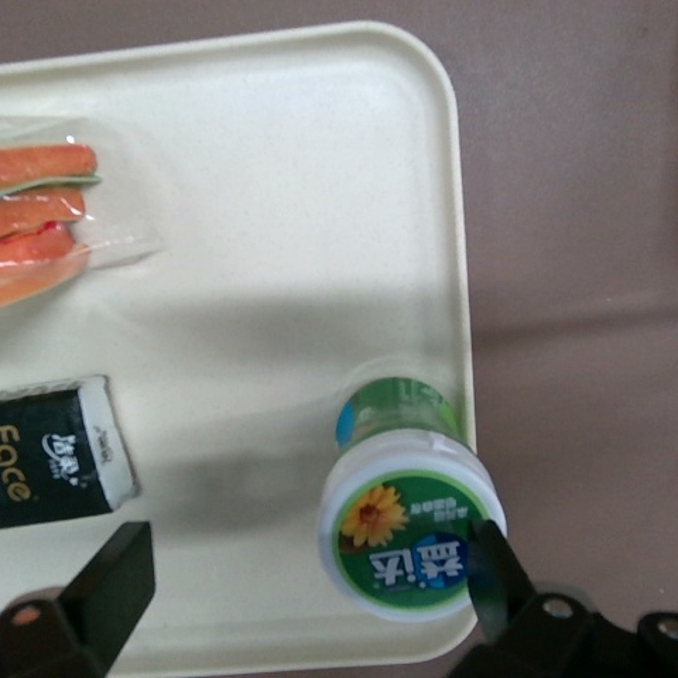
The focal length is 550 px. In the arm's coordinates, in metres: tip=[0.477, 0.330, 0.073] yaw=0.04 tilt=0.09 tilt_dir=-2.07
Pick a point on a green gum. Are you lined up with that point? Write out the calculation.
Green gum: pixel (408, 528)
Where the gripper would land: (315, 526)
Offset right in the image ~ 0.027 m
Offset up in the image ~ 0.000 m
Image right, in the arm's axes = (cos(yaw), sin(yaw)) = (cos(0.04), sin(0.04)) = (0.999, 0.040)
Image up, in the arm's axes = (-sin(yaw), cos(yaw)) = (-0.040, 0.999)
Move = offset right * image right + offset up * image up = 0.027 * (0.999, 0.040) + 0.000 * (-0.040, 0.999) = (0.027, 0.001) m
New position = tip + move = (0.477, 0.330) + (0.027, 0.001) = (0.504, 0.331) m
Distance to move = sqrt(0.027**2 + 0.001**2) = 0.027 m
Lined up (within 0.02 m)? 0.027 >= 0.02, so no
